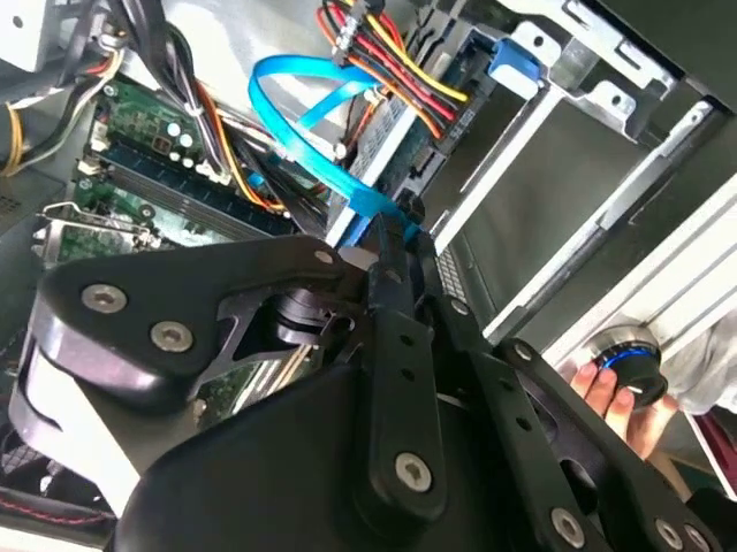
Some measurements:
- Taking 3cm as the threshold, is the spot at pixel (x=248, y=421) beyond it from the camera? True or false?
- True.
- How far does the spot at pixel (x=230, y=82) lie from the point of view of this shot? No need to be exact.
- 30cm.
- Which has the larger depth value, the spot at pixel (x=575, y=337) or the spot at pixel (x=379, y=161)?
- The spot at pixel (x=575, y=337).
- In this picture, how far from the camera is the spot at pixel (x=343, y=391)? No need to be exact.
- 8cm.
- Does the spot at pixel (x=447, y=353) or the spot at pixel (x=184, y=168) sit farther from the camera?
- The spot at pixel (x=184, y=168).
